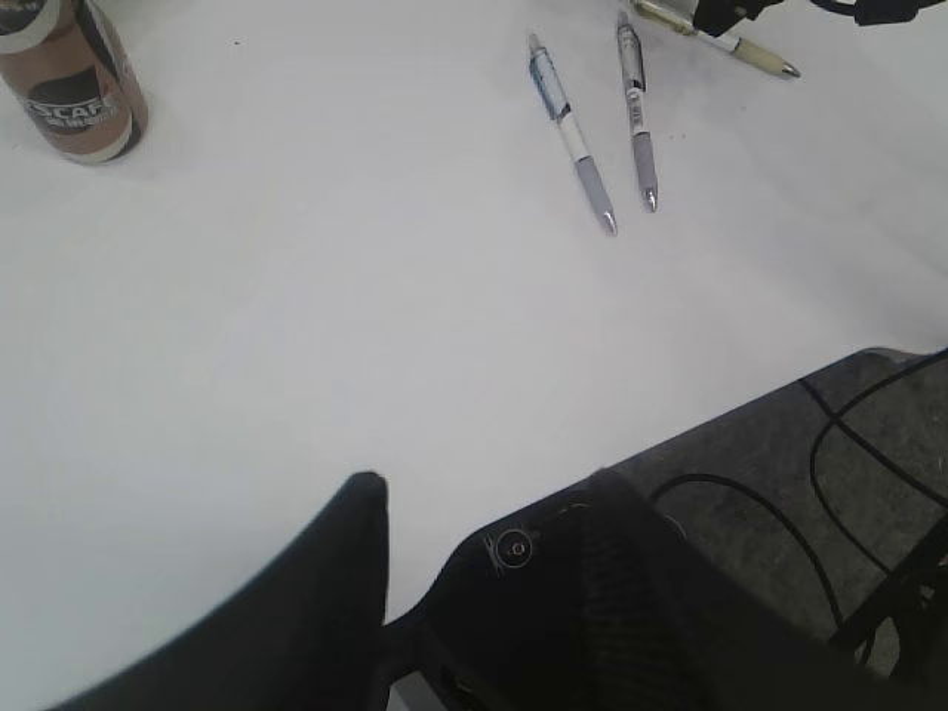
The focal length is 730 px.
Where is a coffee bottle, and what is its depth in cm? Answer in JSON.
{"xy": [64, 62], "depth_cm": 33.2}
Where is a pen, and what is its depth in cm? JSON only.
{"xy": [541, 65], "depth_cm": 48.6}
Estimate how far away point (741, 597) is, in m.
0.08
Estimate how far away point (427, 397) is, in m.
0.42
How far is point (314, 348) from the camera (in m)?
0.42
